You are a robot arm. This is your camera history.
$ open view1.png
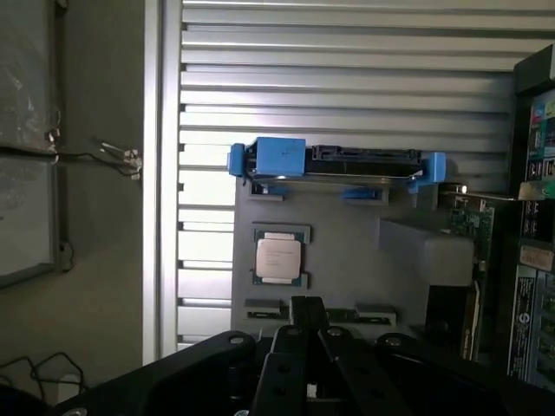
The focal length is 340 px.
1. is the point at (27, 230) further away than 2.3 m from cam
no
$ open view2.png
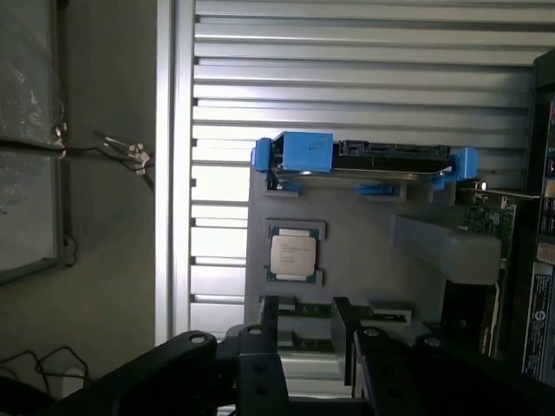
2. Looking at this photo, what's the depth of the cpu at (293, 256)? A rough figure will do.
0.32 m
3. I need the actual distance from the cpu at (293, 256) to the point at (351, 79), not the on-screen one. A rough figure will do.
0.18 m
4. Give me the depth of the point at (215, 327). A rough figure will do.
0.35 m
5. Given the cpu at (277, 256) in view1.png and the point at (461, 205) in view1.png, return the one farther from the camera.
the cpu at (277, 256) in view1.png
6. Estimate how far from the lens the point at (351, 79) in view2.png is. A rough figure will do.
0.33 m
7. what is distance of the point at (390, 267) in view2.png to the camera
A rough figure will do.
0.34 m
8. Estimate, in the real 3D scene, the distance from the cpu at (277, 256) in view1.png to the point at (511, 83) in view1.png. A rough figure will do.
0.29 m
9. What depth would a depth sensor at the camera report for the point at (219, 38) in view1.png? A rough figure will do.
0.34 m
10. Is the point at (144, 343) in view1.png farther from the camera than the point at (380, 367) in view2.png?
yes
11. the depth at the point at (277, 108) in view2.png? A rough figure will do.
0.34 m
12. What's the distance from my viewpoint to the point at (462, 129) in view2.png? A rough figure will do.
0.33 m
